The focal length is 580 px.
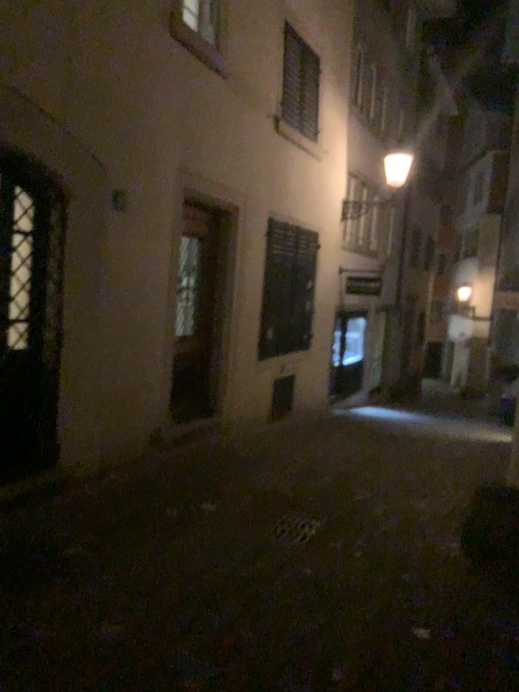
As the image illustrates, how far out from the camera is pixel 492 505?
3.97 metres

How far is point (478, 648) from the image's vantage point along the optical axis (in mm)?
2877

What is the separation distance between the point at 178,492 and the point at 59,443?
3.43 feet

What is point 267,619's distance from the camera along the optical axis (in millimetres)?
3074

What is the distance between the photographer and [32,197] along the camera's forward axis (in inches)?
170

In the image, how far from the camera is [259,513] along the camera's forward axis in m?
4.75

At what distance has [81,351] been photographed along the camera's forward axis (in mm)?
4770

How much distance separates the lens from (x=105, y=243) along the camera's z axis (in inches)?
191

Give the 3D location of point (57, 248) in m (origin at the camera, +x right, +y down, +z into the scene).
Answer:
(-1.57, -0.70, 4.54)

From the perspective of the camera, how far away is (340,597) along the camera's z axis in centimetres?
336

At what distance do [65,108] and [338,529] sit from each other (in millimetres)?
3748

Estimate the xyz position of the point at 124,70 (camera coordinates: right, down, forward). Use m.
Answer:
(-1.08, -2.16, 4.69)

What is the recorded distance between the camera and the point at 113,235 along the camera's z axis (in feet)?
16.1

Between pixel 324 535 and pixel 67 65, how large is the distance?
390cm

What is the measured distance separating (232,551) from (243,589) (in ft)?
1.77

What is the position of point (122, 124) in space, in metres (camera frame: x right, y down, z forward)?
(-1.12, -1.75, 4.78)
